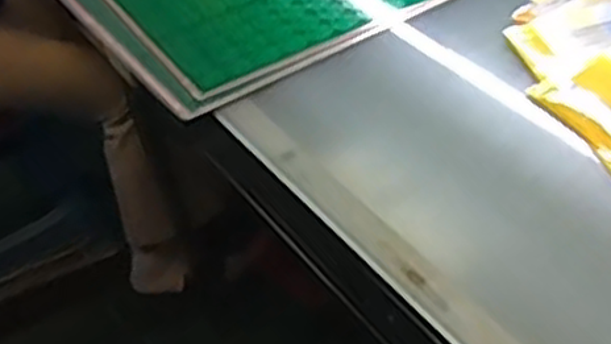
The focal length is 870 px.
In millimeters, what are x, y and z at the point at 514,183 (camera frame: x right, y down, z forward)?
(185, 11, 757)

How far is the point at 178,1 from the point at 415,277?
0.512 meters

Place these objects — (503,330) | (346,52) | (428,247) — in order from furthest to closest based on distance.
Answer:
(346,52) > (428,247) > (503,330)

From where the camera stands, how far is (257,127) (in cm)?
84.4

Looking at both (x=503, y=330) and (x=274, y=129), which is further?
(x=274, y=129)

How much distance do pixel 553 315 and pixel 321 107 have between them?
0.334 meters

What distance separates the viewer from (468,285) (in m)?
0.664

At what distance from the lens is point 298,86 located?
89.9cm

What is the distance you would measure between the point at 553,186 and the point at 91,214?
3.313ft

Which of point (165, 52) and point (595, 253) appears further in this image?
point (165, 52)

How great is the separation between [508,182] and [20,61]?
37.09 inches

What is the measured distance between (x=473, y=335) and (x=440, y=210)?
0.459 feet

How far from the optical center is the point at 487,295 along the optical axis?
656mm

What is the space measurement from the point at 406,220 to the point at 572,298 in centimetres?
15.2

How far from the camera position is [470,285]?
0.664m

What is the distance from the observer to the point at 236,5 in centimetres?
100.8

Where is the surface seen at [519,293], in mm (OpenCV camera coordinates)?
(165, 93, 659)

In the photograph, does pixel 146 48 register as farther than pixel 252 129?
Yes

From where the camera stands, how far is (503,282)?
26.19 inches

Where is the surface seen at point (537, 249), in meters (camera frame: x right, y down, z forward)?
(0.188, 0.063, 0.688)

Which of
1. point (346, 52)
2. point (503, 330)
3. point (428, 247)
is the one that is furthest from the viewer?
point (346, 52)

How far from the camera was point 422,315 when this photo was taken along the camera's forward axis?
0.653 metres

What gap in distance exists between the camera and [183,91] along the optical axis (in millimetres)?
896
